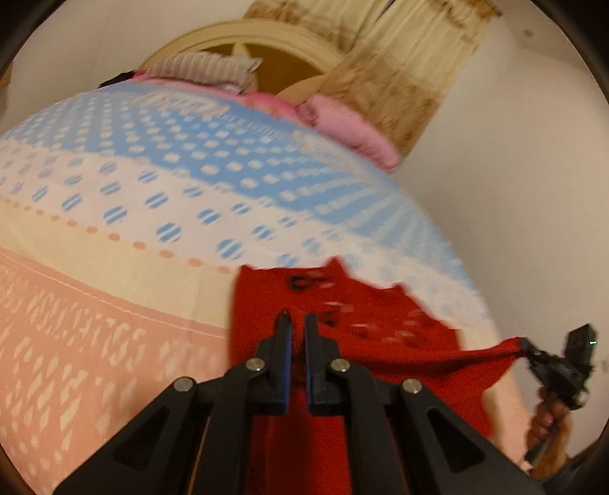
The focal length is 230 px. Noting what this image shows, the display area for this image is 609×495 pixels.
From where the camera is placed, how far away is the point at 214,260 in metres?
0.237

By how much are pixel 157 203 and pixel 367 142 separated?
1099mm

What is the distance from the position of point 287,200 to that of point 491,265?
1.477 metres

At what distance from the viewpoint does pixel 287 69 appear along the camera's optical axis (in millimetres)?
1107

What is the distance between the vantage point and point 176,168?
316mm

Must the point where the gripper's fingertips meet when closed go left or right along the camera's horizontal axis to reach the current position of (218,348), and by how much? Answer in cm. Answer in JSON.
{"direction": "left", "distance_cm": 6.7}

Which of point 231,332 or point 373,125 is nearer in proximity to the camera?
point 231,332

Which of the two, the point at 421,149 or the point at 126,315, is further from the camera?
the point at 421,149

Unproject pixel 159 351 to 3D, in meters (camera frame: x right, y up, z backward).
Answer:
(-0.111, -0.072, -0.151)

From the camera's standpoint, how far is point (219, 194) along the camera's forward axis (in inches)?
12.58

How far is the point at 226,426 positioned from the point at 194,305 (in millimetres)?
163

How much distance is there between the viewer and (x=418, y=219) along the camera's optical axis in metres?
0.771

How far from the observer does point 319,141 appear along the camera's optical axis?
0.867m

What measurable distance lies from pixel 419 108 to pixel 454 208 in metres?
0.802

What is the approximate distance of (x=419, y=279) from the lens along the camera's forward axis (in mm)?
427

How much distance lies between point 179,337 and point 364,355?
14.9 cm

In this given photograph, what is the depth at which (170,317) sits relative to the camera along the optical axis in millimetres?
175

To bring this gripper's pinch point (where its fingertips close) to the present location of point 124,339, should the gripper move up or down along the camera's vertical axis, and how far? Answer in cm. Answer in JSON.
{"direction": "down", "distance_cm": 2.9}

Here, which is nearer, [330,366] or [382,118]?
[330,366]

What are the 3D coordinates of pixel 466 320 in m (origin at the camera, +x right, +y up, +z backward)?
(0.407, -0.143, -0.438)

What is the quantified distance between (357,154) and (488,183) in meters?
1.008

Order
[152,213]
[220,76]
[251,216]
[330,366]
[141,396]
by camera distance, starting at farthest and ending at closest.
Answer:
[220,76] > [251,216] > [152,213] > [141,396] > [330,366]

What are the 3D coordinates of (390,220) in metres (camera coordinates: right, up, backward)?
(0.259, 0.113, -0.601)

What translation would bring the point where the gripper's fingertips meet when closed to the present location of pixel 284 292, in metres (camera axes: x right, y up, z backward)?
(-0.014, 0.001, -0.114)

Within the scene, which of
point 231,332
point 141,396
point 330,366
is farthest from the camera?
point 231,332

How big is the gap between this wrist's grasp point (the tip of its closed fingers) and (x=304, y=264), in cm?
17.1

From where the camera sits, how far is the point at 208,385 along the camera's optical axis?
6.9 cm
